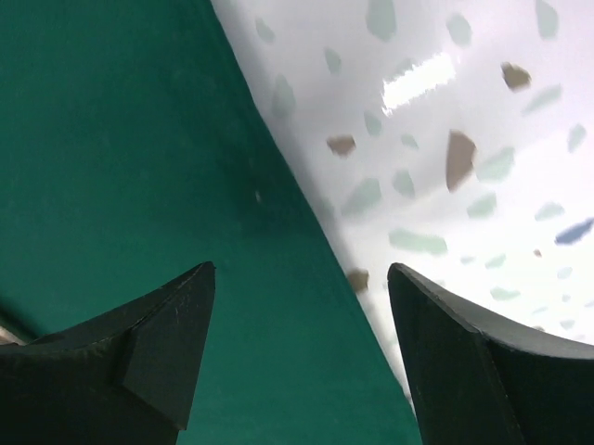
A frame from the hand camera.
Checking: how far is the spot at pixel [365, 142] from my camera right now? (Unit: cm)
14.7 cm.
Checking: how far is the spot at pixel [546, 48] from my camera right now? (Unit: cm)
12.8 cm.
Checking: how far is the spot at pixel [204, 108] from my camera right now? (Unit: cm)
13.6 cm.
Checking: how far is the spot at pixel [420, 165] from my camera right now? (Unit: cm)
15.4 cm.
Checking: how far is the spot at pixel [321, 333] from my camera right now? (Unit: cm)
21.7 cm.
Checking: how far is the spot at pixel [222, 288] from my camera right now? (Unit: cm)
19.2 cm.
